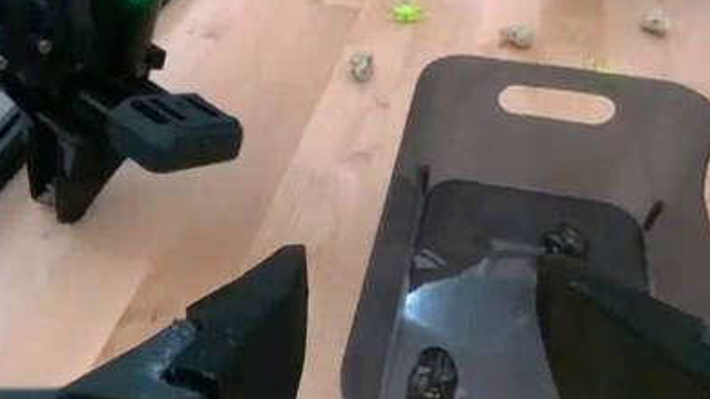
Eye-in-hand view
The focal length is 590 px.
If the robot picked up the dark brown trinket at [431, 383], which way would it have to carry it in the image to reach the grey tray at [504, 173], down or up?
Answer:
Up
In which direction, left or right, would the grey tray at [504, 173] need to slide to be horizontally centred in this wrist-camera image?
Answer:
Left
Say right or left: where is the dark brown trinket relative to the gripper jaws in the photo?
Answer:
Right
